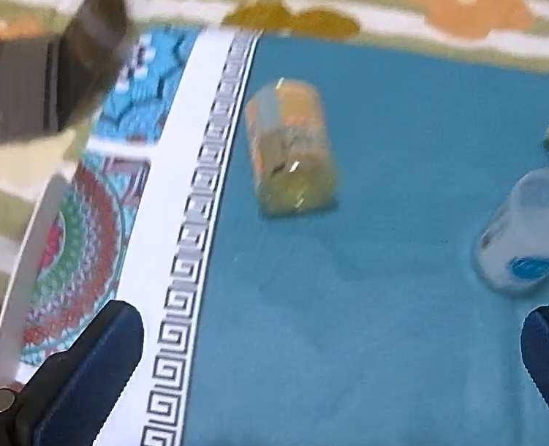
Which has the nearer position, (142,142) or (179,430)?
(179,430)

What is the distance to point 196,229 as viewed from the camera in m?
0.350

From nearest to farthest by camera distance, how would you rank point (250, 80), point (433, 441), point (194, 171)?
point (433, 441) < point (194, 171) < point (250, 80)

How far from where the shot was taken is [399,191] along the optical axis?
360 mm

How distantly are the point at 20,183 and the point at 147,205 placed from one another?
1.284 ft

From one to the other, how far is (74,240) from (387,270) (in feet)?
0.811

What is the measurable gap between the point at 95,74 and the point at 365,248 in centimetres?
60.5

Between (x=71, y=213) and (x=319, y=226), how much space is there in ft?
0.675

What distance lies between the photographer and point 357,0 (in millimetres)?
778

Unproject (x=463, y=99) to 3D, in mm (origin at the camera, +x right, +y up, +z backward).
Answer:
(188, 122, -409)

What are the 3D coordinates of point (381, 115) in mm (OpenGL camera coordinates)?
(99, 100, -400)

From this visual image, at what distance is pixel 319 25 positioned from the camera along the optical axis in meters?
0.743

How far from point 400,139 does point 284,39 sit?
17.1 centimetres

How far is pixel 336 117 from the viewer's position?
1.307 ft

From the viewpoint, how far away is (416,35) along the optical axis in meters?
0.730

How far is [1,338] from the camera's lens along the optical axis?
27.9cm

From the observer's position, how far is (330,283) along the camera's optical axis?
1.071ft

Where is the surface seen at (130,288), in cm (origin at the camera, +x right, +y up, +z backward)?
(-10.9, -5.0, -32.7)

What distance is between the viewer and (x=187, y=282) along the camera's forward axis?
1.080ft

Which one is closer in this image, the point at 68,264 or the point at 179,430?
the point at 179,430

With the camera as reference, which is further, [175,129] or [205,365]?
[175,129]

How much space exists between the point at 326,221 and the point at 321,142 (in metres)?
0.064

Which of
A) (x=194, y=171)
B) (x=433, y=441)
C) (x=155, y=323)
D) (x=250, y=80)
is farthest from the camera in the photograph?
(x=250, y=80)
